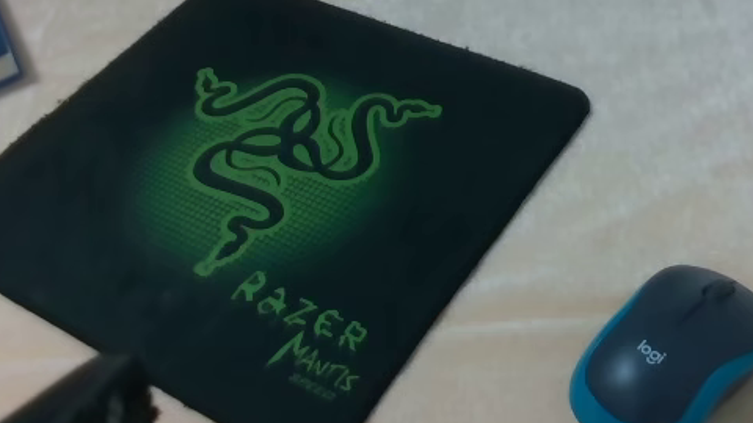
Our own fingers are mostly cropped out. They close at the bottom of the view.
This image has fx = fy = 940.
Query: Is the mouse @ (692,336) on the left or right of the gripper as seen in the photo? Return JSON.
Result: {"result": "right"}
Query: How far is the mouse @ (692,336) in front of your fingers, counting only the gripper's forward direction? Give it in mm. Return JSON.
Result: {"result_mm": 223}
